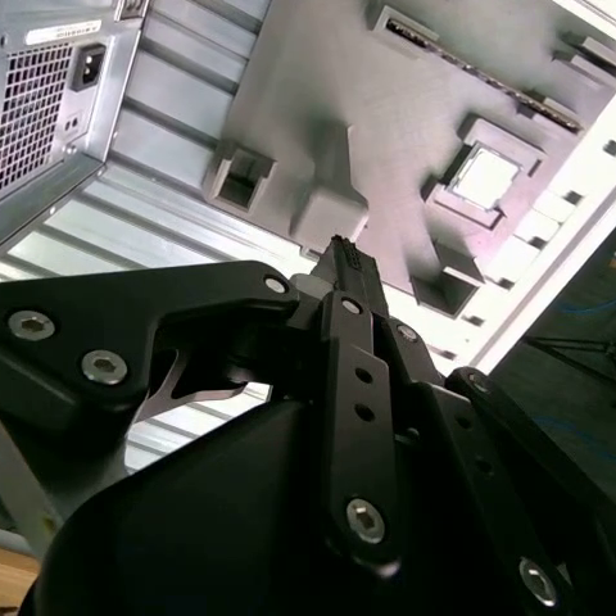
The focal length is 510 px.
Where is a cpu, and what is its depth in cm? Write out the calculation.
Location: (488, 175)
Opposite edges: (469, 201), (497, 155)
Size in the image = sqrt((497 - 469)^2 + (201 - 155)^2) = 54 px
Actual size ≈ 3.4 cm
Depth = focal length * actual size / size in the image = 510 * 3.4 / 54 = 32.1 cm
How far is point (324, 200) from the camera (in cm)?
22.0
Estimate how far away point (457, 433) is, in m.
0.092
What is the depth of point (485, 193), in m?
0.345
